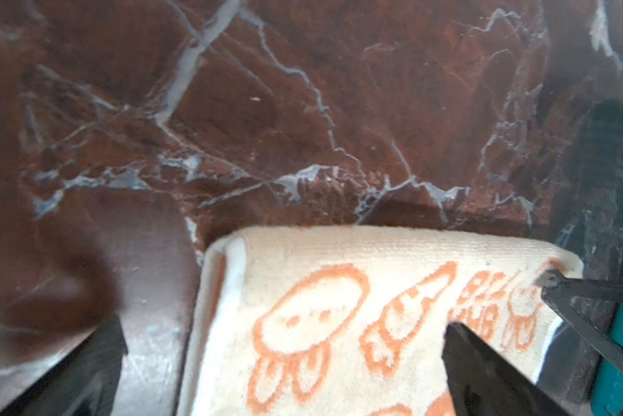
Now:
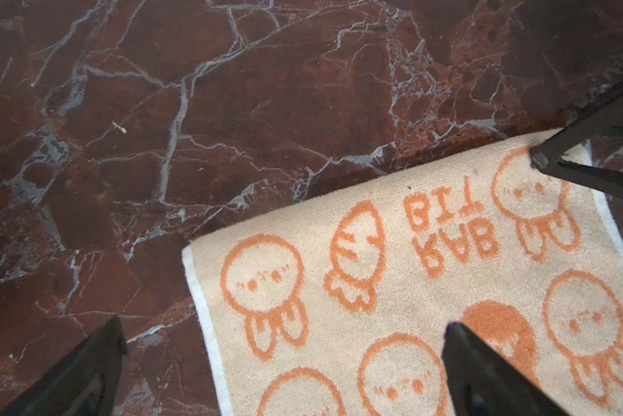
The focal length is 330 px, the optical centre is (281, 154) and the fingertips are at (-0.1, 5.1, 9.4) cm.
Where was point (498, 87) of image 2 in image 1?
[550, 174]
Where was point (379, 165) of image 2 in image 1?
[446, 209]
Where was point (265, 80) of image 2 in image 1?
[401, 10]
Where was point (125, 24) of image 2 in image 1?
out of view
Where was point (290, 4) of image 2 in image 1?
out of view
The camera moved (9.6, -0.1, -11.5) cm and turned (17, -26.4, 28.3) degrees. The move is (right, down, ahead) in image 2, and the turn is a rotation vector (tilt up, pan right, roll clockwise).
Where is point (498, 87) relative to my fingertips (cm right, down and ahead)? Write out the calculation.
Match in image 1: (550, 174)
Lens distortion: small
With the camera's turn undone = (550, 174) rotated by (-17, 26.4, -28.3) degrees = (974, 29)
Shift in x = 974 - 498 = 476 px
Pixels from centre = 974 - 281 = 693 px
Depth = (focal length · move right - pixels from centre · move ahead) / shift = (330 · 9.6 - 693 · (-11.5)) / 476 = (3168 - (-7969.5)) / 476 = 11137.5 / 476 = 23.4 cm
Right of the camera ≈ 15.4 cm
Down from the camera ≈ -4.4 cm
Offset = (right, down, depth) - fingertips = (15.4, -4.4, 23.4) - (-0.1, 5.1, 9.4) = (15.5, -9.5, 14.0) cm
Between the fingers? no
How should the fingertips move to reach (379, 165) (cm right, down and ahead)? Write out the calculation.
Match in image 1: (446, 209)
Lens distortion: small
With the camera's turn undone = (446, 209) rotated by (-17, 26.4, -28.3) degrees = (786, 178)
Shift in x = 786 - 379 = 407 px
Pixels from centre = 786 - 281 = 505 px
Depth = (focal length · move right - pixels from centre · move ahead) / shift = (330 · 9.6 - 505 · (-11.5)) / 407 = (3168 - (-5807.5)) / 407 = 8975.5 / 407 = 22.1 cm
Right of the camera = (x - centre x) · depth / focal length = (379 - 281) · 22.1 / 330 = 6.6 cm
Down from the camera = (y - centre y) · depth / focal length = (165 - 154) · 22.1 / 330 = 0.7 cm
Offset = (right, down, depth) - fingertips = (6.6, 0.7, 22.1) - (-0.1, 5.1, 9.4) = (6.7, -4.4, 12.7) cm
Between the fingers? no
